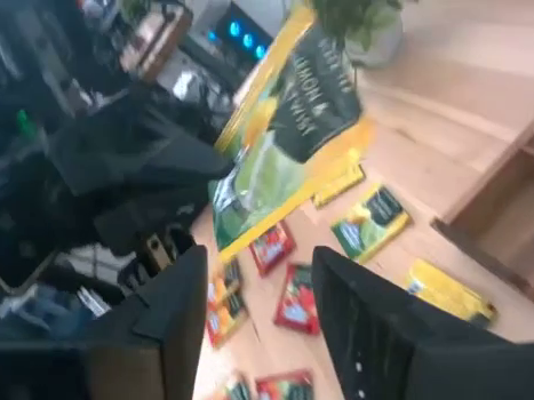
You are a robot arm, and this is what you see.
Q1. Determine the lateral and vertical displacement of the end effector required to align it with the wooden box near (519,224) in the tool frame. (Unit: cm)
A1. right 20.9cm, down 5.7cm

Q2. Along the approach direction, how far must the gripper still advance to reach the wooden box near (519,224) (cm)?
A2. 16.1cm

